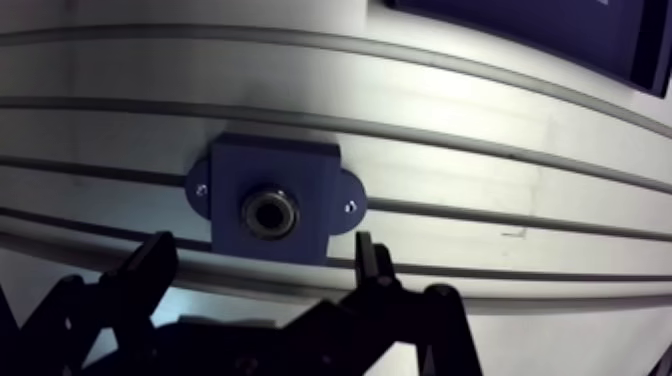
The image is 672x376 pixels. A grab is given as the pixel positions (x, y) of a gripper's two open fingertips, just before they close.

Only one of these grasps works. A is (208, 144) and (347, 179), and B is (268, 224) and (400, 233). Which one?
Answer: A

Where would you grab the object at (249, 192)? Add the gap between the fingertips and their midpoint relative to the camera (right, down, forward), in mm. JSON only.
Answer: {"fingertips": [[206, 188], [344, 205]], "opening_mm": 90, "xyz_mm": [-37, -1, 243]}

